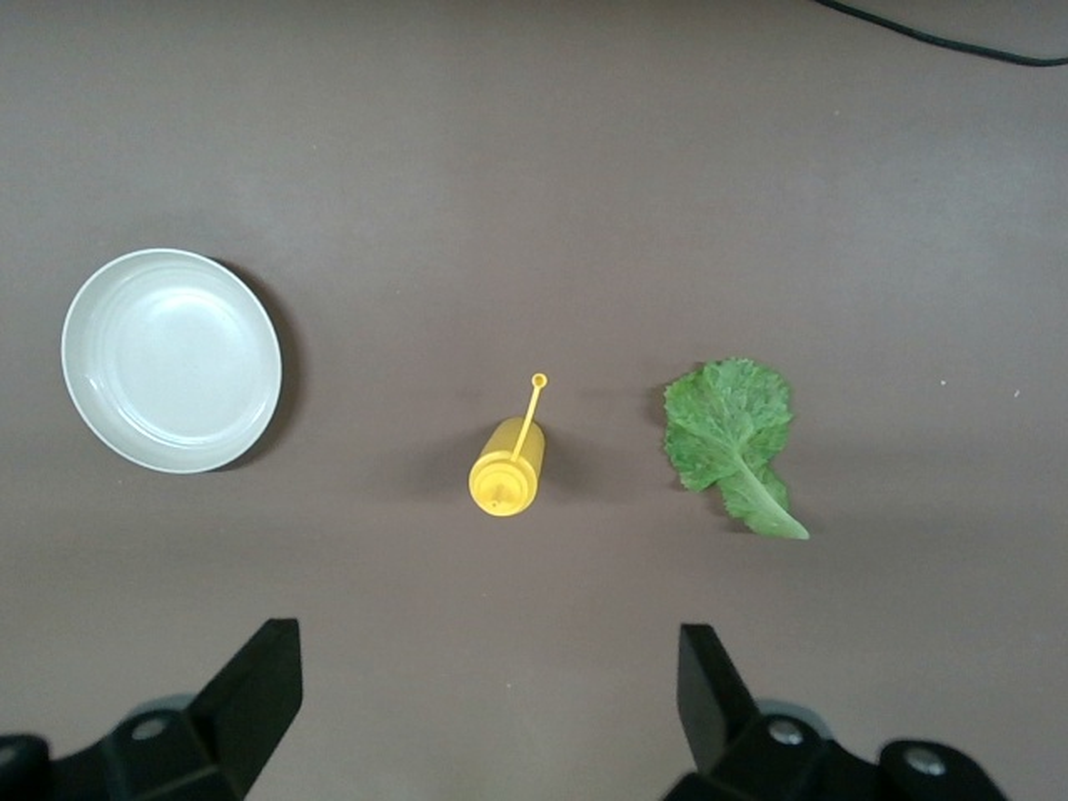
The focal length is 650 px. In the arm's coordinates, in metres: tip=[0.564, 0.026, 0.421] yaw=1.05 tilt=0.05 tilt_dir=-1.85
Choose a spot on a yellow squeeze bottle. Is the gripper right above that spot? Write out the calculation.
Yellow squeeze bottle: at (506, 474)
Going straight down, the gripper lands at: (545, 409)
Offset right in the picture ≈ -0.022 m
Offset up in the picture ≈ -0.023 m
Picture right, in the arm's axes = (cos(yaw), sin(yaw)) = (cos(1.05), sin(1.05)) = (0.498, 0.867)
Picture up, in the arm's axes = (-sin(yaw), cos(yaw)) = (-0.867, 0.498)
Move = offset right × picture right + offset up × picture up = -0.022 × (0.498, 0.867) + (-0.023) × (-0.867, 0.498) = (0.009, -0.031) m
Goal = tip + move = (0.564, 0.026) + (0.009, -0.031) = (0.573, -0.005) m
Distance to move = √(0.009² + (-0.031)²) = 0.032 m
Lined up (within 0.02 m)? 0.032 ≥ 0.02, so no
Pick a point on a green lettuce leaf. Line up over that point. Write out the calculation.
Green lettuce leaf: at (728, 439)
Going straight down, the gripper lands at: (545, 409)
Offset right in the picture ≈ 0.157 m
Offset up in the picture ≈ -0.024 m
Picture right, in the arm's axes = (cos(yaw), sin(yaw)) = (cos(1.05), sin(1.05)) = (0.498, 0.867)
Picture up, in the arm's axes = (-sin(yaw), cos(yaw)) = (-0.867, 0.498)
Move = offset right × picture right + offset up × picture up = 0.157 × (0.498, 0.867) + (-0.024) × (-0.867, 0.498) = (0.099, 0.124) m
Goal = tip + move = (0.564, 0.026) + (0.099, 0.124) = (0.663, 0.150) m
Distance to move = √(0.099² + 0.124²) = 0.159 m
Lined up before moving (within 0.02 m)? 0.159 ≥ 0.02, so no
